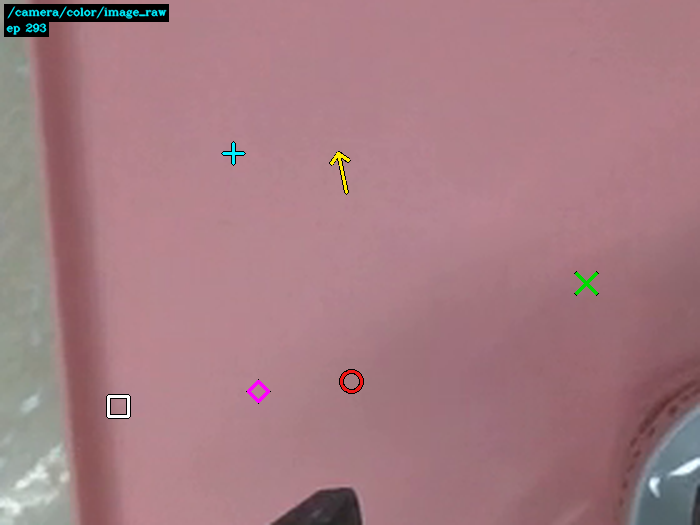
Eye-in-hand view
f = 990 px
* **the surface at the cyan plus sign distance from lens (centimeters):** 29.0
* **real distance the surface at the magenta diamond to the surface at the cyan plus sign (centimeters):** 6.7
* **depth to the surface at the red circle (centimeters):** 28.6
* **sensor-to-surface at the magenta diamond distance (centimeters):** 28.8
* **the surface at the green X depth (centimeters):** 27.9
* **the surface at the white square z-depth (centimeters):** 29.1
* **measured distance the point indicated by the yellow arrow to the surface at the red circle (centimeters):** 6.4
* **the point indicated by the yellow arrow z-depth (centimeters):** 28.7
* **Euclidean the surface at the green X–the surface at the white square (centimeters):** 13.8
